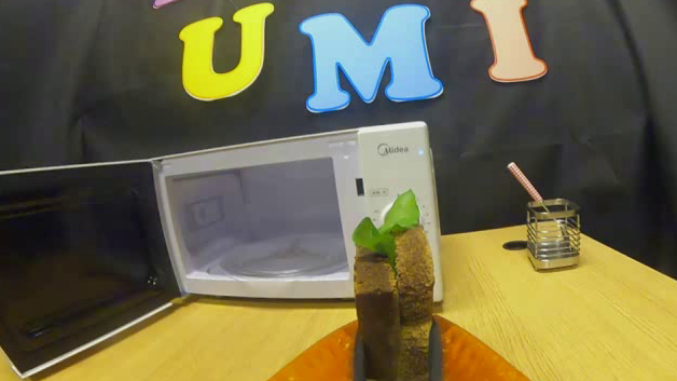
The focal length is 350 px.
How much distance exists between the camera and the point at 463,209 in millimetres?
783

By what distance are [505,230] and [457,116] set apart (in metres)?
0.326

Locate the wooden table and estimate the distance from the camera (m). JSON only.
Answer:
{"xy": [617, 330], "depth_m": 0.239}

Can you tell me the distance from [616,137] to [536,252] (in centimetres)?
44.3

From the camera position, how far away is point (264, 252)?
0.587 meters

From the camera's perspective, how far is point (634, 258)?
1.989 feet

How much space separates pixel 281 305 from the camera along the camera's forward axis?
47.1cm

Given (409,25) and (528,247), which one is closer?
(528,247)

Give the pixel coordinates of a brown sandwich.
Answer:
(396,300)

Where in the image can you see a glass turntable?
(277, 256)

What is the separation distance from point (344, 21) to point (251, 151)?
0.594 metres

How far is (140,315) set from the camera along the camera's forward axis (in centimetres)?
41.3

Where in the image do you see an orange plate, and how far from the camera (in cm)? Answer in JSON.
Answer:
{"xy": [314, 379], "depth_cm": 9.1}

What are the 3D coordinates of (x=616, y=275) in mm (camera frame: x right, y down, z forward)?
(381, 144, 369)

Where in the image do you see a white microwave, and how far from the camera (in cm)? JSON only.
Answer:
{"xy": [389, 153], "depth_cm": 37.4}

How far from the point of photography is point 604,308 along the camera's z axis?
0.294 m

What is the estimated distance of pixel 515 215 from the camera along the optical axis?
0.754 metres

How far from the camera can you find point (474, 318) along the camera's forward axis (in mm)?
350

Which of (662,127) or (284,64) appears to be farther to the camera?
(284,64)

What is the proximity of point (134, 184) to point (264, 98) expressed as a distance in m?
0.513

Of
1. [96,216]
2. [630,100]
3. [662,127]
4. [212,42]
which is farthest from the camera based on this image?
[212,42]

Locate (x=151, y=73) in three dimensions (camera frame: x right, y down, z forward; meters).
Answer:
(-0.606, -0.405, 0.947)

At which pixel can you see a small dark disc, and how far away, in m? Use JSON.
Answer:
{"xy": [514, 246], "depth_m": 0.604}
